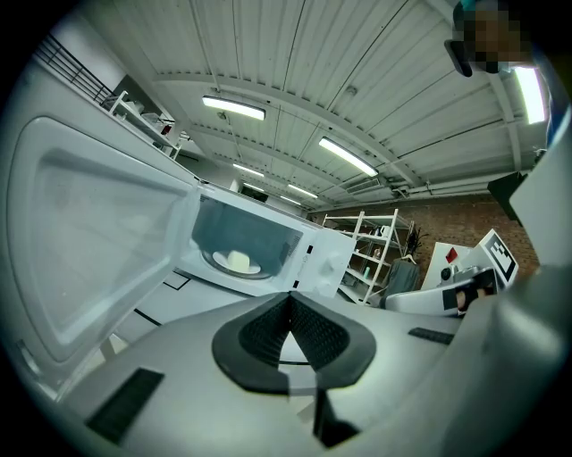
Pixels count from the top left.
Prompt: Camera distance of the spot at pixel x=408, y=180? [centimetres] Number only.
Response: 206.4

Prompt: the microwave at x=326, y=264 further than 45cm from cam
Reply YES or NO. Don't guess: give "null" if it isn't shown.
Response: NO

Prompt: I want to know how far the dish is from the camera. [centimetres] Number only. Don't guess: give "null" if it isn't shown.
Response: 36.6

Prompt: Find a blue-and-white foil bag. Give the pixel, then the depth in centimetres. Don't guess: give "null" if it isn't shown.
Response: null

